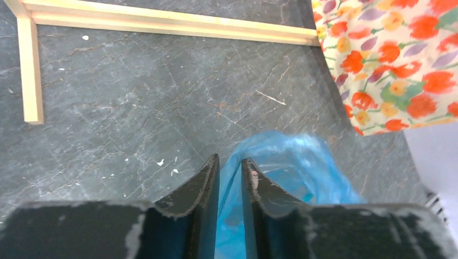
Camera view: the orange floral fabric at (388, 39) left or right of the gripper?
1. left
2. right
=> 2. right
